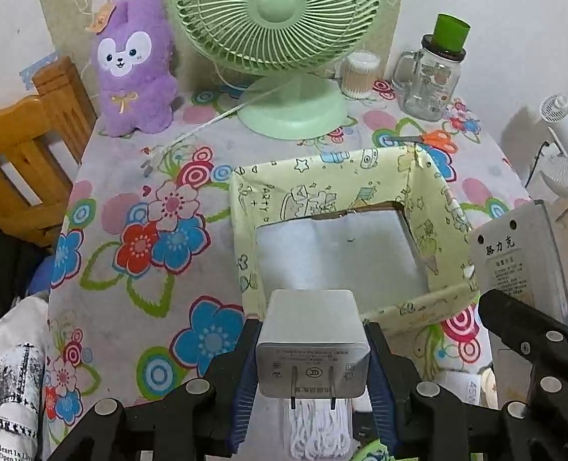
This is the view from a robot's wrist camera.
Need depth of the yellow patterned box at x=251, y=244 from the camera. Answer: 24.3 centimeters
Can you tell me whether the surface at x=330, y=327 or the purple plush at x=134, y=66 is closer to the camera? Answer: the surface at x=330, y=327
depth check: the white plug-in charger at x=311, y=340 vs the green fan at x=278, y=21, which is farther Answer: the green fan
